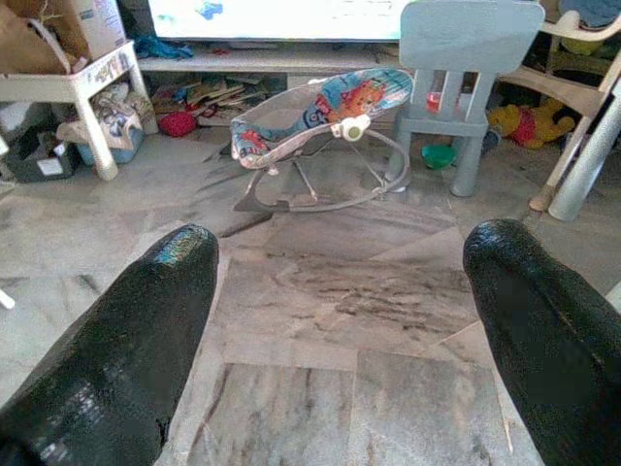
Estimate the camera's range to the point at (157,444). (Unit: centimeters)
=> Approximately 7.0 cm.
Estimate the camera's range to the point at (247,161). (Unit: centimeters)
=> Approximately 121.1 cm.
Estimate the camera's range to the point at (148,327). (Unit: centimeters)
=> Approximately 6.6 cm.
